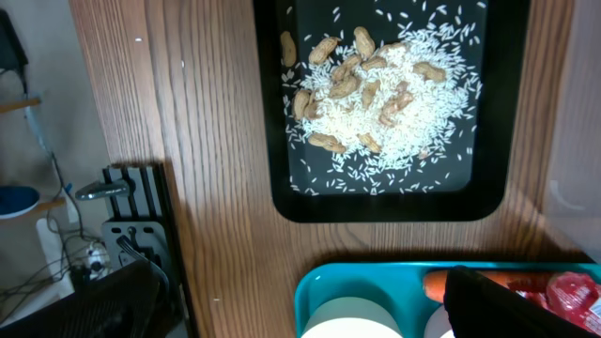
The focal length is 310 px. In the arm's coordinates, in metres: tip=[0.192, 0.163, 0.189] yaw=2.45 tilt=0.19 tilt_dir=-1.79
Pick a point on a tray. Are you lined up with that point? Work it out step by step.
Tray: at (317, 196)
Going straight down, the gripper lands at: (319, 147)
Gap right in the image ≈ 0.000 m
Gap up in the image ≈ -0.050 m
Image right, in the arm's axes = (cos(yaw), sin(yaw)) = (cos(2.45), sin(2.45)) = (-0.770, 0.638)
Image up, in the arm's axes = (-sin(yaw), cos(yaw)) = (-0.638, -0.770)
Move = gap right × image right + gap up × image up = 0.000 × (-0.770, 0.638) + (-0.050) × (-0.638, -0.770) = (0.032, 0.039) m
New position = tip + move = (0.192, 0.163) + (0.032, 0.039) = (0.224, 0.202) m
Distance to move = √(0.032² + 0.039²) = 0.050 m
Lined up (within 0.02 m)? 0.050 ≥ 0.02, so no
